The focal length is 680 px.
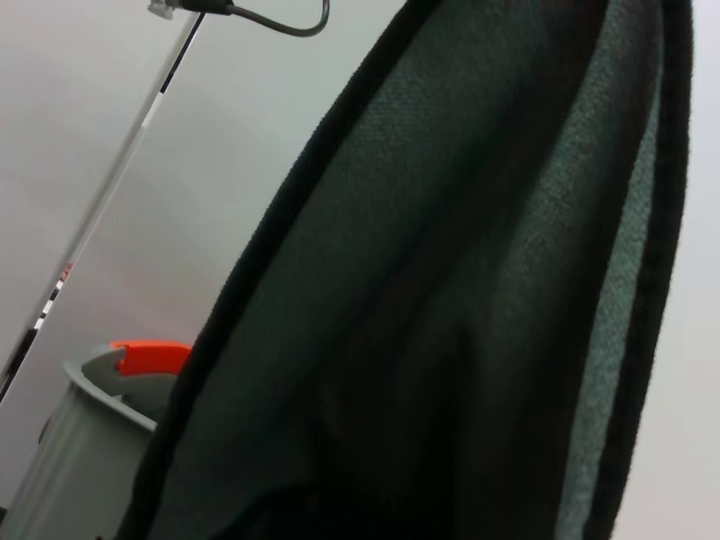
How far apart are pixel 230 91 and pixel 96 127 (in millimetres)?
114

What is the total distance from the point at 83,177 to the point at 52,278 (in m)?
0.087

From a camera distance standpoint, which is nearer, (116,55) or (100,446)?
(100,446)

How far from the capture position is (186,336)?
0.600 metres

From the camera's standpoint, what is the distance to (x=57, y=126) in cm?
55.4

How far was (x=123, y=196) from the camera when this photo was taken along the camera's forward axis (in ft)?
1.883

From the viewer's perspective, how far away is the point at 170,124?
579 millimetres

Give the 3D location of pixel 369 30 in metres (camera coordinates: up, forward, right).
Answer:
(0.219, 0.622, 0.002)

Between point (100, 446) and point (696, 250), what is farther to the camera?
point (696, 250)

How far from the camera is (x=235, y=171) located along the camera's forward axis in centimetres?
59.9

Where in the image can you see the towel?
(450, 281)

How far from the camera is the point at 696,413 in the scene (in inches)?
19.98

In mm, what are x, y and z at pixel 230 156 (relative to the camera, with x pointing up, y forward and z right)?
(101, 597, -120)

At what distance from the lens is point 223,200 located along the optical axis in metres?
0.599

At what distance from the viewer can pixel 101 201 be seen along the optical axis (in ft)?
1.874

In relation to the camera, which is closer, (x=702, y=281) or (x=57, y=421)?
(x=57, y=421)

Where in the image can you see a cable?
(302,33)

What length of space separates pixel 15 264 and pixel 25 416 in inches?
4.97

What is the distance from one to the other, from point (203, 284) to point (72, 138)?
0.517 ft
